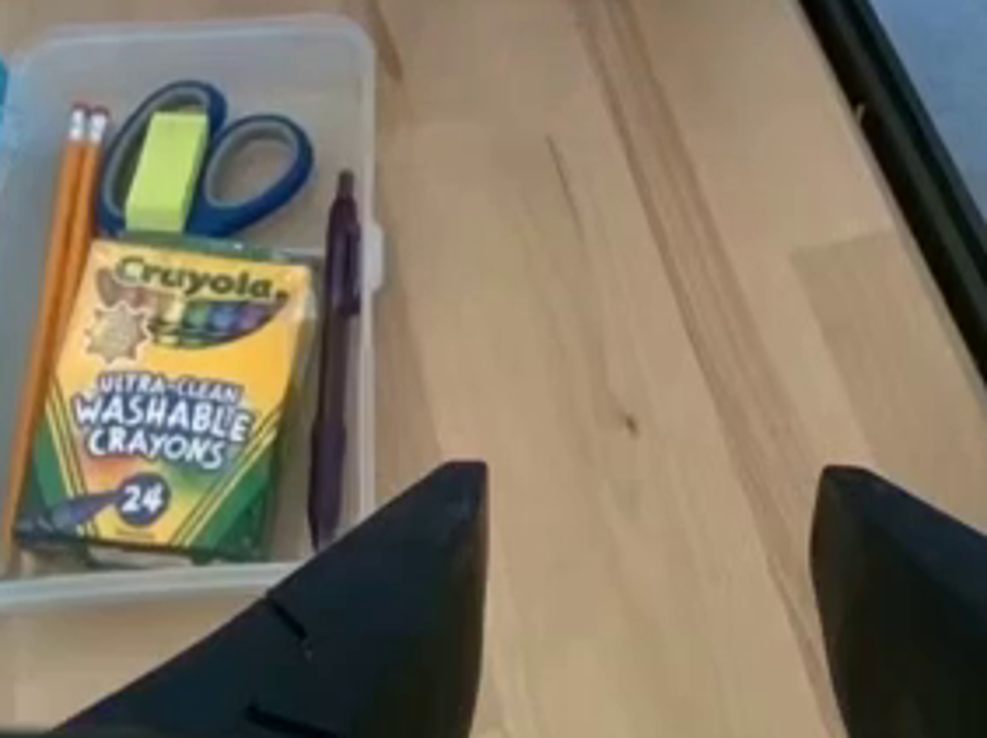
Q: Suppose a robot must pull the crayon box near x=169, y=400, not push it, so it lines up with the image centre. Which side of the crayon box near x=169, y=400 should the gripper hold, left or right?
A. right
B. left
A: A.
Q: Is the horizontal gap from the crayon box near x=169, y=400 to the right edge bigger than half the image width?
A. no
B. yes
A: B.
